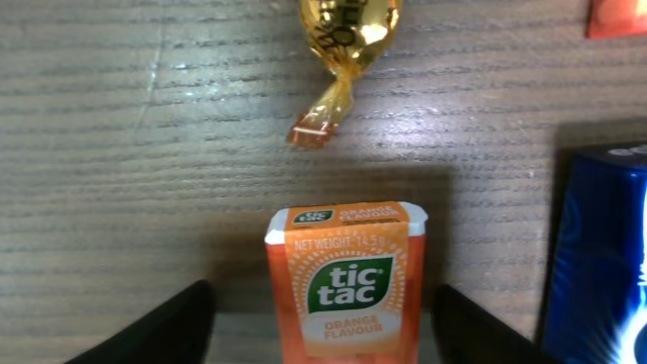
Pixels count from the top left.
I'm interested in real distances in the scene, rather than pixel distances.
Please compute the straight-line distance between the point at (121, 200) and the point at (263, 283).

Roughly 45 millimeters

Which is farther out, the point at (360, 20) or the point at (434, 156)?

The point at (434, 156)

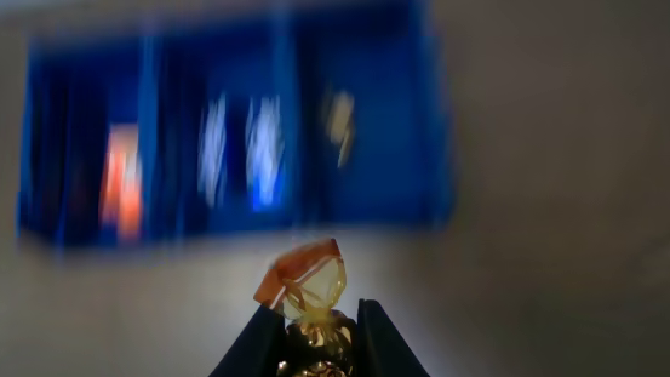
Please compute the straight-line distance between the point at (356, 51) and the point at (479, 73).

Roughly 96 millimeters

Which is farther out, the point at (234, 347) or the point at (356, 51)?

The point at (356, 51)

